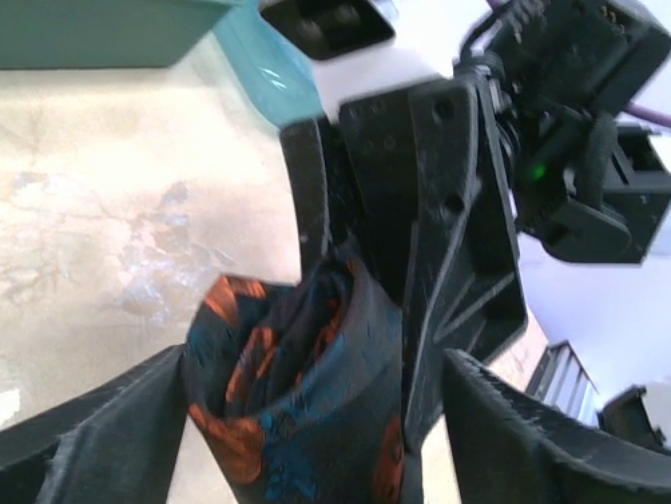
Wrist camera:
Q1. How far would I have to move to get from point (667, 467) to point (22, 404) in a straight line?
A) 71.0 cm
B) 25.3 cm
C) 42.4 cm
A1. B

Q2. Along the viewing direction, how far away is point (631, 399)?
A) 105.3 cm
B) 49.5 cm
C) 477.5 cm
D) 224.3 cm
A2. B

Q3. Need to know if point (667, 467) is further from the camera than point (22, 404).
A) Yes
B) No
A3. B

